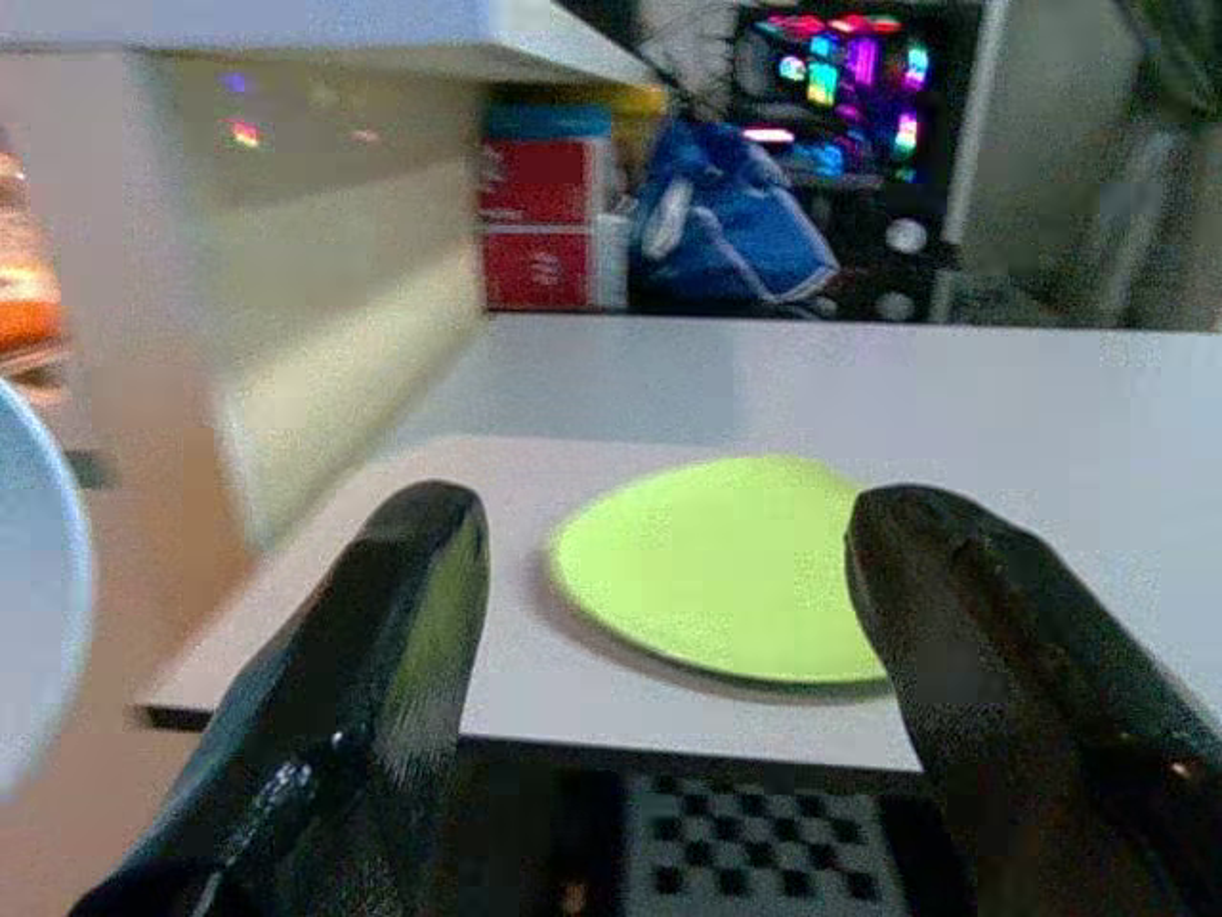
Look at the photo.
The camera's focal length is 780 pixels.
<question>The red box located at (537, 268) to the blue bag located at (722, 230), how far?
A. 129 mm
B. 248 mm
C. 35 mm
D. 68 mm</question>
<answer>B. 248 mm</answer>
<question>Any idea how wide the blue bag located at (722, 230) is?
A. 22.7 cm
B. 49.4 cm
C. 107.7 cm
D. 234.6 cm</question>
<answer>A. 22.7 cm</answer>
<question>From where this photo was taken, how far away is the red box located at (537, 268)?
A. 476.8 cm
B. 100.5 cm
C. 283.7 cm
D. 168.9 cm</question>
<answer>B. 100.5 cm</answer>
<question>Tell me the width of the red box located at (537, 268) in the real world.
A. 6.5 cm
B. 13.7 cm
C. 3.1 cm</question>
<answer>B. 13.7 cm</answer>
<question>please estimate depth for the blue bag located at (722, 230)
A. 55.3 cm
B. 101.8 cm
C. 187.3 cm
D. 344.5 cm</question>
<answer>B. 101.8 cm</answer>
